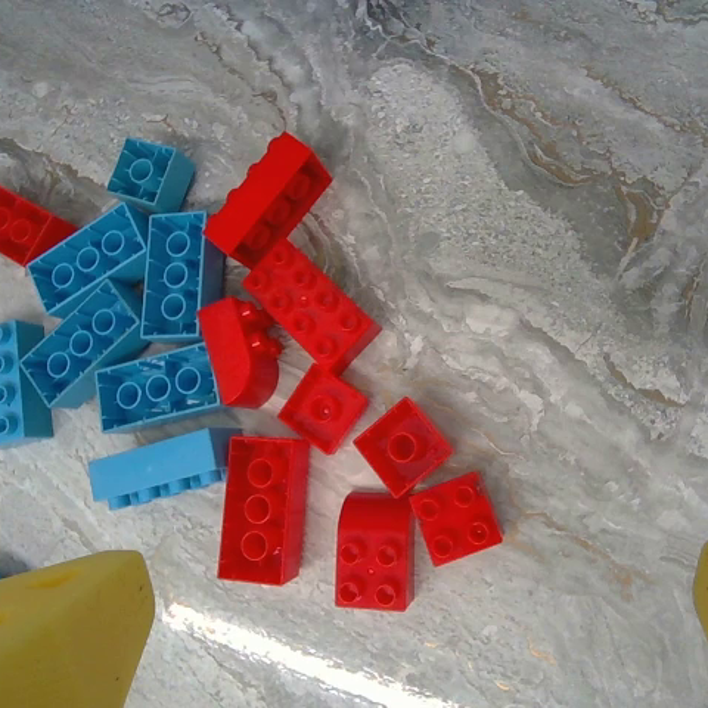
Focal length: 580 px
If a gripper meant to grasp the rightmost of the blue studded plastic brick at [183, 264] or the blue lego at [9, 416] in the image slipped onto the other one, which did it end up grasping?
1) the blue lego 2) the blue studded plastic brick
1
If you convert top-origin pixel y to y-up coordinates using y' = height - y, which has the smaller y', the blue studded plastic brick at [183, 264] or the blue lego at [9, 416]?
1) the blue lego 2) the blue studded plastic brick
1
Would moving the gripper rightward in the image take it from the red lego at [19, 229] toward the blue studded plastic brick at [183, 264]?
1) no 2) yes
2
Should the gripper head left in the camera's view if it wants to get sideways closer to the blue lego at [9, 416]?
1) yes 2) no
1
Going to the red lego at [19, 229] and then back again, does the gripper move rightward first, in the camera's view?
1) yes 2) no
2
